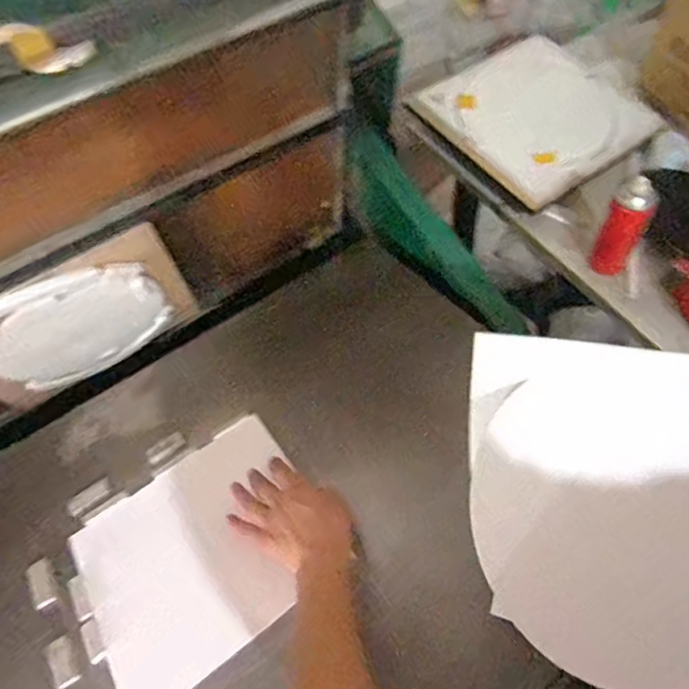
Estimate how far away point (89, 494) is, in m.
0.725
